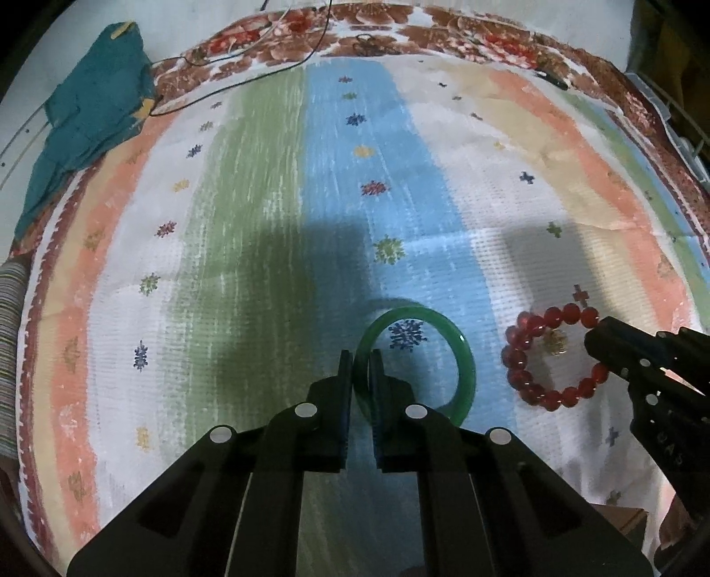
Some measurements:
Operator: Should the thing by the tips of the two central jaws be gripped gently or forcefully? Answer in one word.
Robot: Gently
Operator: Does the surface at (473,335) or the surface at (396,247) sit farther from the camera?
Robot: The surface at (396,247).
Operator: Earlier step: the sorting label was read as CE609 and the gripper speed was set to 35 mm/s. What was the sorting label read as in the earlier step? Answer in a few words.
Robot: The label was CE609.
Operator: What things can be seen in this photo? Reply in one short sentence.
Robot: A green ring, a loop of red beads, black gripper parts, a striped cloth, a teal cloth, brown floral fabric and a dark cable are in view.
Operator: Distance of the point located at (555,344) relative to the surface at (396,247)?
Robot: 129 mm.
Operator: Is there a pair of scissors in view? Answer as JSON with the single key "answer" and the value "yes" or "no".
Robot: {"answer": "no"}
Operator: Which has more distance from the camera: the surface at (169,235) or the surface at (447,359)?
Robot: The surface at (169,235).
